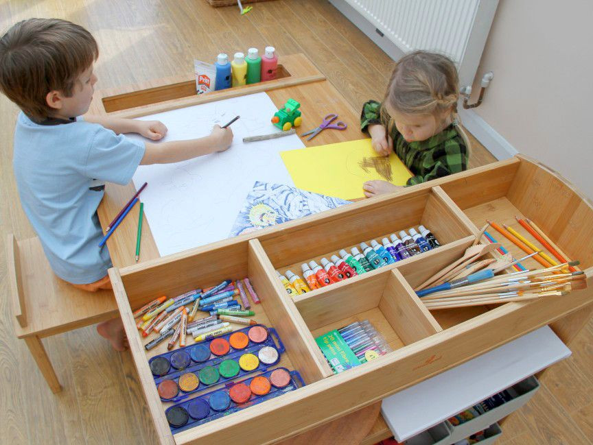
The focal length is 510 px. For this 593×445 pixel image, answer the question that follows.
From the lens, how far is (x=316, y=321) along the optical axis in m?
1.14

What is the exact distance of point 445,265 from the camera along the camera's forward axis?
1.20 m

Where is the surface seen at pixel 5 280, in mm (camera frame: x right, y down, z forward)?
(-1106, 222, 1948)

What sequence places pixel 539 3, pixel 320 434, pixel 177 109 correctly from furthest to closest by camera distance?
pixel 539 3
pixel 177 109
pixel 320 434

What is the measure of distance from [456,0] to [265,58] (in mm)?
1293

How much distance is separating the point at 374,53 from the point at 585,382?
2.29 metres

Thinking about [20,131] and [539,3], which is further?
[539,3]

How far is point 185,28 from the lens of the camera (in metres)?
3.36

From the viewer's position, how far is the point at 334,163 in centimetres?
147

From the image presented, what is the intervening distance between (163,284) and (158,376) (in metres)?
0.20

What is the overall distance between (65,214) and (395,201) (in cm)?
85

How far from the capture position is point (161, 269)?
1074mm

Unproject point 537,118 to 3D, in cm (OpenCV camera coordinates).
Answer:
(114, -49, 242)

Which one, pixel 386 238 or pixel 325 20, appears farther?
pixel 325 20

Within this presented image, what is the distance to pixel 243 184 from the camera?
1.38 m

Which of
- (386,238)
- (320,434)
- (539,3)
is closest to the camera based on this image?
(320,434)

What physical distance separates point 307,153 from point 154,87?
61 cm

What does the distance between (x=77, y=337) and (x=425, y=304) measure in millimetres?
1296

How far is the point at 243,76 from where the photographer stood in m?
1.74

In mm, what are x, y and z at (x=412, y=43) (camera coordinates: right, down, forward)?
(658, -1019, 2912)

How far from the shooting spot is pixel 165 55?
3.13 metres

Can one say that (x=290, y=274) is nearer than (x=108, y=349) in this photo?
Yes

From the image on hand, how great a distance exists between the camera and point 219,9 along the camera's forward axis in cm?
356
